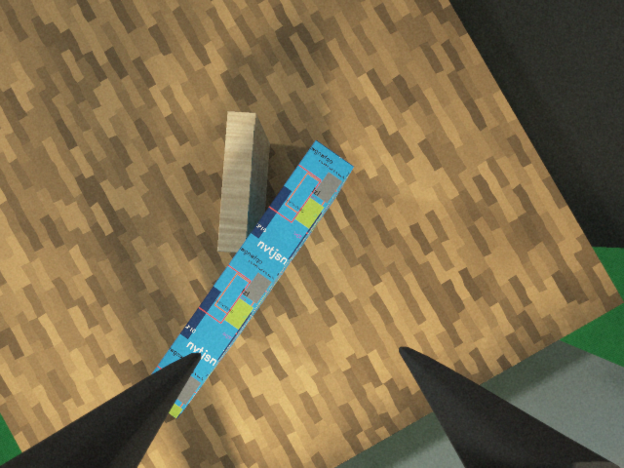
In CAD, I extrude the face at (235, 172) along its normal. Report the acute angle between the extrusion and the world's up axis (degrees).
0
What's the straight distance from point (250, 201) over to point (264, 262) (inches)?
3.9
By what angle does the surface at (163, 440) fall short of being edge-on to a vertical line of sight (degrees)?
90
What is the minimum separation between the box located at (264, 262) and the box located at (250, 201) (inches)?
0.3
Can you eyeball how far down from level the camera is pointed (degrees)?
89
